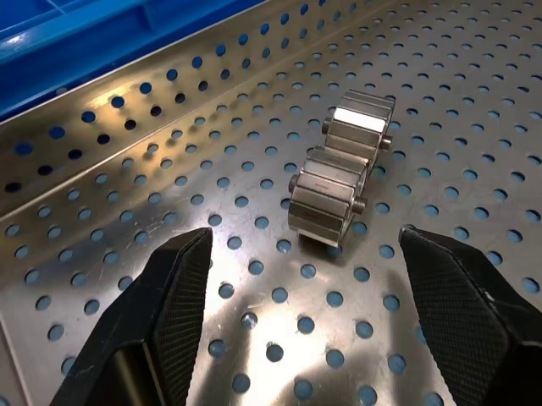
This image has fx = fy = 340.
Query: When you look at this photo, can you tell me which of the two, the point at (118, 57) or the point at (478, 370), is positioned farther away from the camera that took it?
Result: the point at (118, 57)
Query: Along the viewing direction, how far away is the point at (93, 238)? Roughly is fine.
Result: 6 in
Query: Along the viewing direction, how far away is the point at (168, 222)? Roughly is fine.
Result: 6 in
